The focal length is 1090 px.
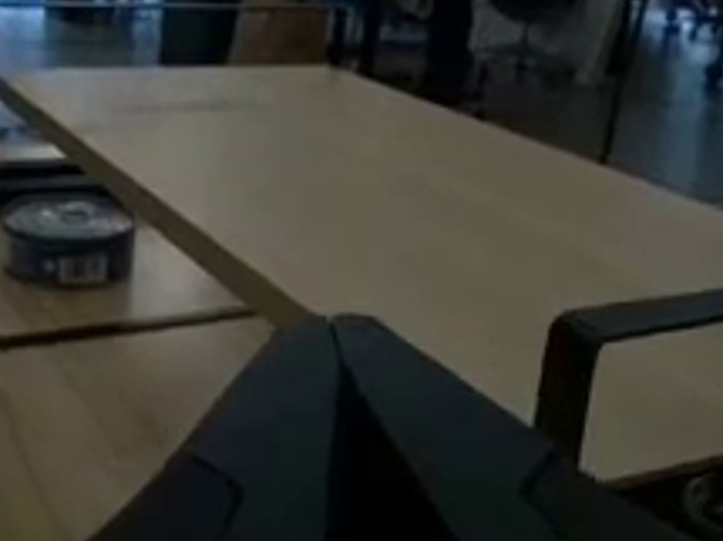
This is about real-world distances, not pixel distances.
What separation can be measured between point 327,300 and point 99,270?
0.41 m

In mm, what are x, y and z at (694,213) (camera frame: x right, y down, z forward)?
(115, -21, 400)

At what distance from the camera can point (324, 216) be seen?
1.126 feet

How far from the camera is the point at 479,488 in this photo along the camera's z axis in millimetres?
72

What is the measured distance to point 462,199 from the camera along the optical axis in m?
0.38

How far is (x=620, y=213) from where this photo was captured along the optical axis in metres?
0.39

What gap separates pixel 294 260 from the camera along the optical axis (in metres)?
0.30

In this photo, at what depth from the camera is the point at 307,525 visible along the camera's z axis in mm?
66

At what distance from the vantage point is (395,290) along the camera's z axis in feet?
0.95

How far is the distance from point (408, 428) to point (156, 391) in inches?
18.21

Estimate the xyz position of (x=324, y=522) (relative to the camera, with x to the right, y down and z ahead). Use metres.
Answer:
(-0.002, 0.015, 0.067)

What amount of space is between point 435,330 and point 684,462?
6.4cm

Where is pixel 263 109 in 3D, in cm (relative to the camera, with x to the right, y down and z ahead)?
(-4.4, -7.2, 48.0)

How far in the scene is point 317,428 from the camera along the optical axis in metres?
0.08

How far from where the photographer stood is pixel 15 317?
0.59m
